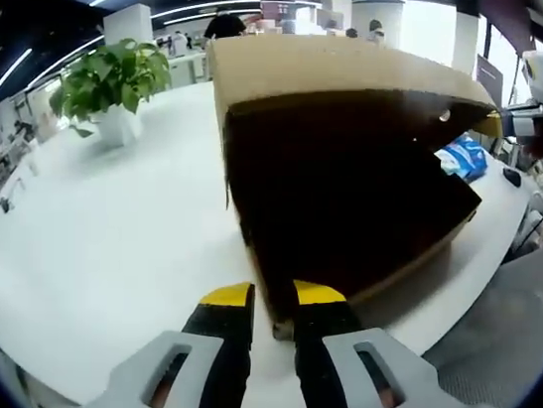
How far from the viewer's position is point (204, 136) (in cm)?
46.5

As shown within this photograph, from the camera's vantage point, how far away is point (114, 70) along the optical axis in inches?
12.38

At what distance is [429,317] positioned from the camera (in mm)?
168

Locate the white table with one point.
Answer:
[107, 231]

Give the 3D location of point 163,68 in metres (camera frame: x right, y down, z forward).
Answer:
(-0.311, -0.379, 0.443)

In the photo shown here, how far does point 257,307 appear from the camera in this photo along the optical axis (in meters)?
0.203

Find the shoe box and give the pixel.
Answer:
(345, 221)

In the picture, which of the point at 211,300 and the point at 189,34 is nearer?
the point at 211,300

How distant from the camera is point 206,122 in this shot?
0.526m

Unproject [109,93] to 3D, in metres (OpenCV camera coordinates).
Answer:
(-0.386, -0.251, 0.331)

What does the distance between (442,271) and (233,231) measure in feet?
0.975

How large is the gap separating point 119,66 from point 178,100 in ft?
1.290

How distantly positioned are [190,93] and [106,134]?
446 mm

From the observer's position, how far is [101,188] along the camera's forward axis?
0.345 metres

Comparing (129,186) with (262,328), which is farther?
(129,186)

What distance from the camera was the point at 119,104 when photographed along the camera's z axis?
37.8 centimetres

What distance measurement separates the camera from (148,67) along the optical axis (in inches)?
15.61

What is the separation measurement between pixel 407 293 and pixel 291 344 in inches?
5.81

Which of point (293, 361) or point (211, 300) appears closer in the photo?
point (211, 300)
